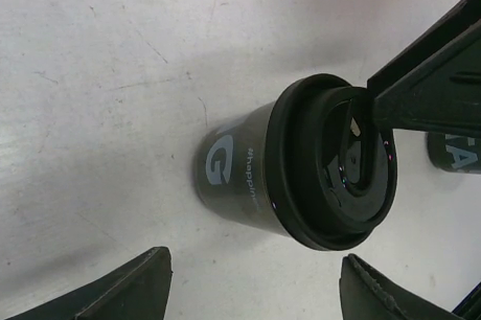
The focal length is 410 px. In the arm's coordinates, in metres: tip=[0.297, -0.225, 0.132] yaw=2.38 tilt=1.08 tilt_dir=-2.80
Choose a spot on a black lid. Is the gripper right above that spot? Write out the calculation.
Black lid: at (330, 172)
Going straight down, the gripper lands at: (129, 243)
Gap right in the picture: about 0.047 m
Gap up in the picture: about 0.036 m
Picture right, in the arm's axes = (cos(yaw), sin(yaw)) = (cos(2.38), sin(2.38)) = (-0.724, 0.690)
Picture up, in the arm's axes = (-sin(yaw), cos(yaw)) = (-0.690, -0.724)
Move = gap right * picture right + gap up * picture up = 0.047 * (-0.724, 0.690) + 0.036 * (-0.690, -0.724) = (-0.059, 0.006) m
New position = tip + move = (0.297, -0.225) + (-0.059, 0.006) = (0.238, -0.219) m
Length of the move = sqrt((-0.059)^2 + 0.006^2) = 0.059 m
Lined up (within 0.02 m)? 0.059 >= 0.02, so no
